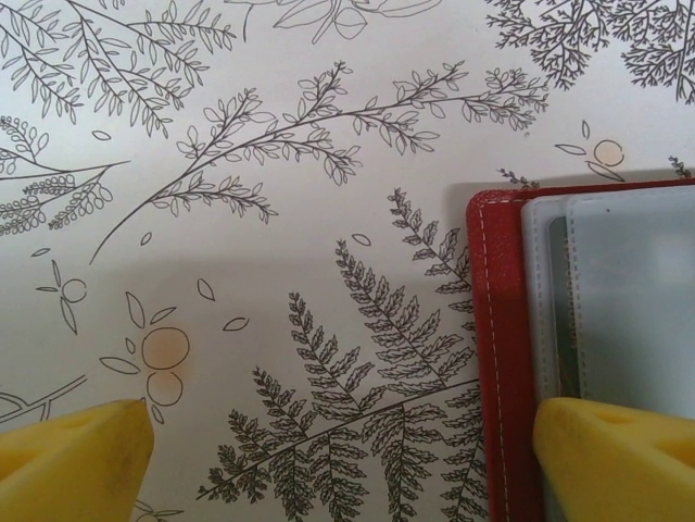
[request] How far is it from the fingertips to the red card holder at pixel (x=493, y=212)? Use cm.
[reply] Roughly 5.7 cm.
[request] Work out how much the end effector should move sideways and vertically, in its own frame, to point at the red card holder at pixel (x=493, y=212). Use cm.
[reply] Right by 3.2 cm, up by 3.8 cm.
